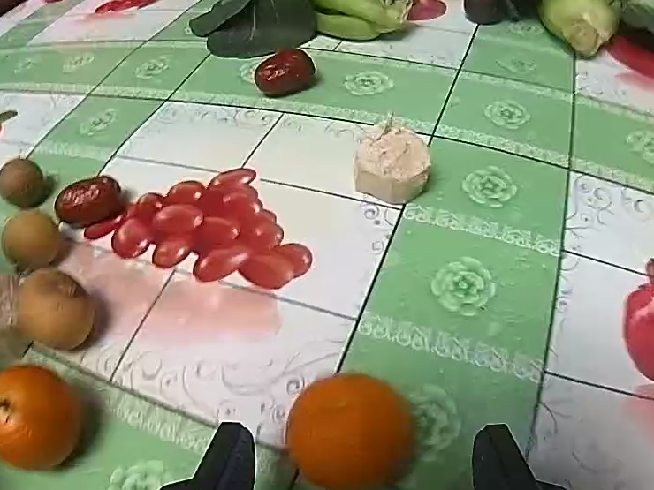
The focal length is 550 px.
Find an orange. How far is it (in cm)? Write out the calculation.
Pixel: (347, 427)
Edge pixels: (286, 433), (412, 433)
Span in the image = 412 - 286 = 126 px
True span ≈ 3.0 cm
Depth = focal length × true span / span in the image = 550 × 3.0 / 126 = 13.1 cm
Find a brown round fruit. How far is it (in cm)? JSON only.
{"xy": [53, 304], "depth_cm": 14.8}
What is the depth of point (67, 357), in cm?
16.2
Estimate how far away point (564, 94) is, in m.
0.24
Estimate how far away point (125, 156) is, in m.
0.22
